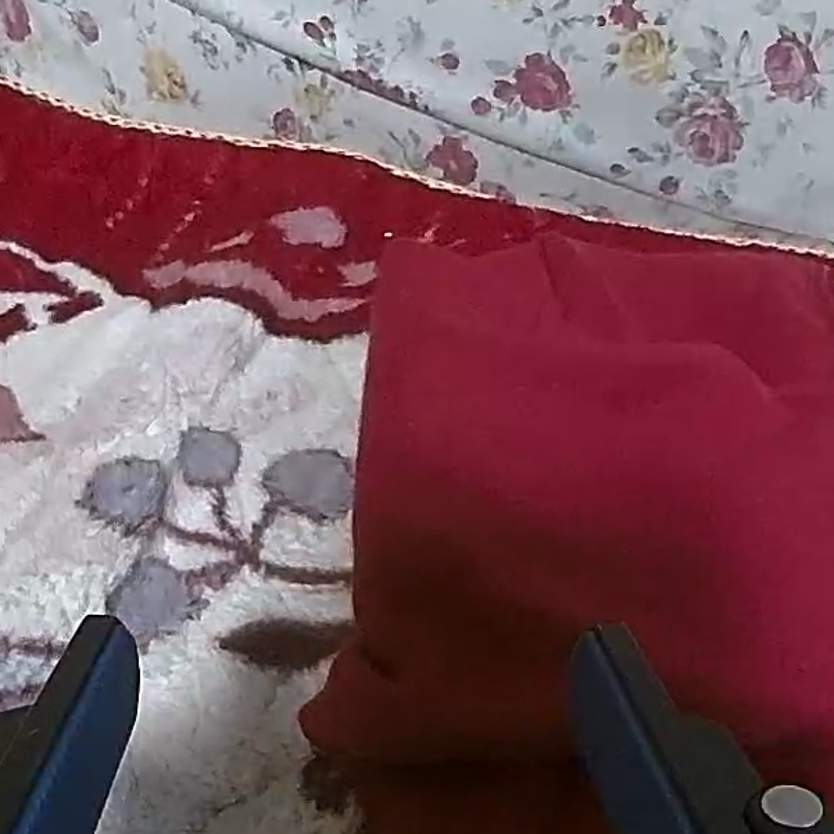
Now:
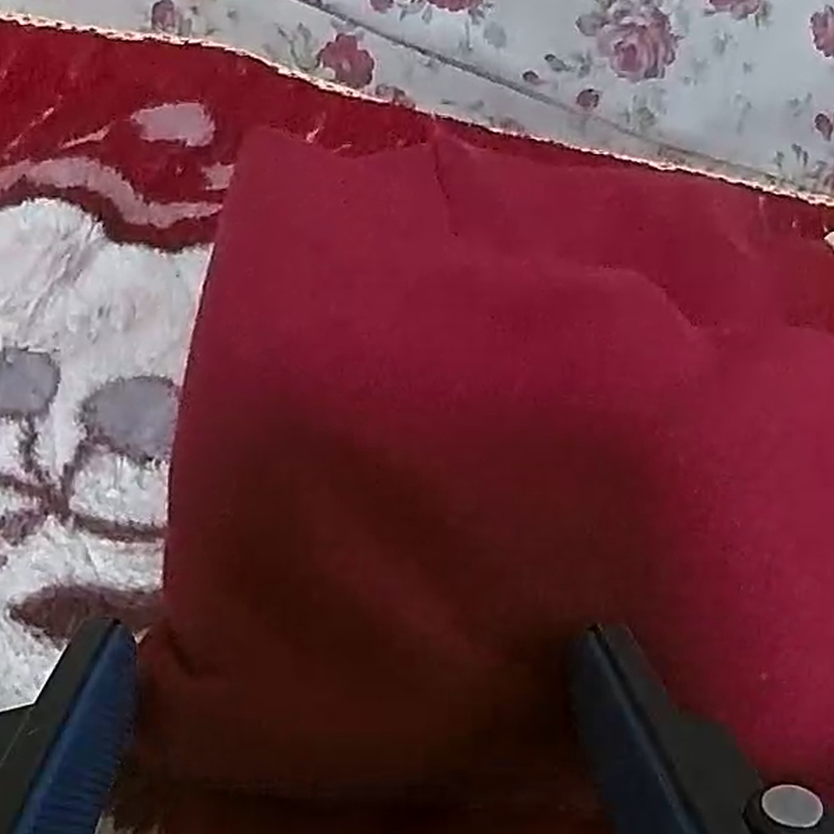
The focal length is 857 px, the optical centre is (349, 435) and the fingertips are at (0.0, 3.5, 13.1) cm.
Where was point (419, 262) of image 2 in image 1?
[535, 348]
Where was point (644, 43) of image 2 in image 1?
[715, 131]
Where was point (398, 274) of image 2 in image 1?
[518, 359]
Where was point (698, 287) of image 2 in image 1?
[772, 355]
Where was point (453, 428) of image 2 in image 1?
[580, 480]
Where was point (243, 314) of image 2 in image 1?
[397, 398]
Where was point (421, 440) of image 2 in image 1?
[556, 491]
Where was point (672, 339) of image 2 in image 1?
[750, 403]
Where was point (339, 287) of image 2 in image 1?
[480, 372]
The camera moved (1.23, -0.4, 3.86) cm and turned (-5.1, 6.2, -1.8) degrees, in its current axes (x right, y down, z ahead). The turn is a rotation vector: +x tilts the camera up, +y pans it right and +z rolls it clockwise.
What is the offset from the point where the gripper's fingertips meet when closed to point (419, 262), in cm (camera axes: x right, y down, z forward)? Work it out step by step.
Same point in image 1: (535, 348)
Lens distortion: too large to triangulate
Depth: about 18.2 cm
Right of the camera = (x - centre x) * depth / focal length = (419 - 349) * 18.2 / 857 = 1.5 cm
Down from the camera = (y - centre y) * depth / focal length = (262 - 435) * 18.2 / 857 = -3.7 cm
From the fingertips = (right, down, depth) - fingertips = (1.5, -3.7, 18.2) - (0.0, 3.5, 13.1) = (1.5, -7.2, 5.1) cm
Between the fingers? no
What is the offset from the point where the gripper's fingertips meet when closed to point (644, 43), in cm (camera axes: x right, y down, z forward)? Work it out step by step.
Same point in image 1: (715, 131)
Lens distortion: too large to triangulate
Depth: about 29.0 cm
Right of the camera: about 11.3 cm
Down from the camera: about -15.0 cm
From the fingertips = (right, down, depth) - fingertips = (11.3, -15.0, 29.0) - (0.0, 3.5, 13.1) = (11.3, -18.5, 15.9) cm
Between the fingers? no
